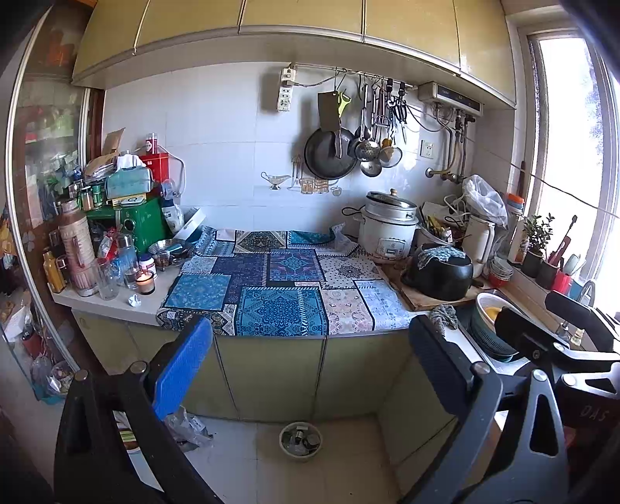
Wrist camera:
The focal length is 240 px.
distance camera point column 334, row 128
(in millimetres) Looks like 812 millimetres.
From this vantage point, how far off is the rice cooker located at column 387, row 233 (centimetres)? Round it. Its depth is about 85 centimetres.
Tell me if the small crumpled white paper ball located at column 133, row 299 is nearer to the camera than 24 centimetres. No
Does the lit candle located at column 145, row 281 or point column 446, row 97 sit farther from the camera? Point column 446, row 97 is the farther one.
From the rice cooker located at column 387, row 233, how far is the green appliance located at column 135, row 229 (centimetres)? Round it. That's roughly 91 centimetres.
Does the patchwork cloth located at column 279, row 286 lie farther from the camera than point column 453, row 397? Yes
